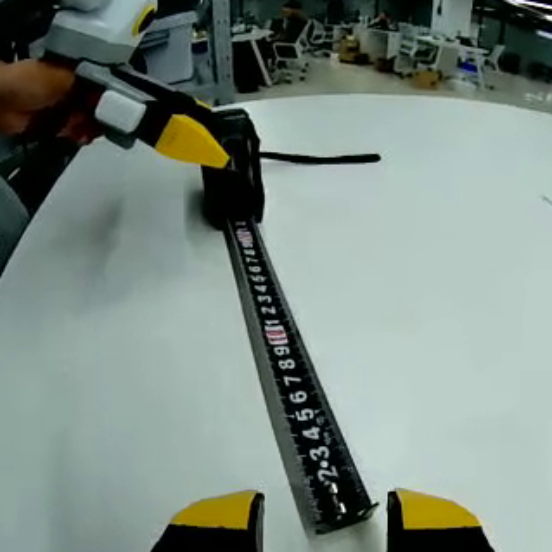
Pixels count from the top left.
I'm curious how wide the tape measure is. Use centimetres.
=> Close to 2.7 cm.
